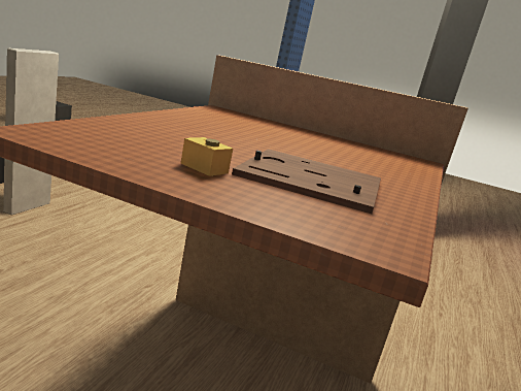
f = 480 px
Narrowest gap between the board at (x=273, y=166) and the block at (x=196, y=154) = 6 millimeters
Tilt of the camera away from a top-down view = 73 deg
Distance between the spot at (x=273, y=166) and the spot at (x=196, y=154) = 146 millimeters
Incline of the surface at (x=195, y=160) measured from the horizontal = 90 deg
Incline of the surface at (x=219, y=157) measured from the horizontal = 90 deg
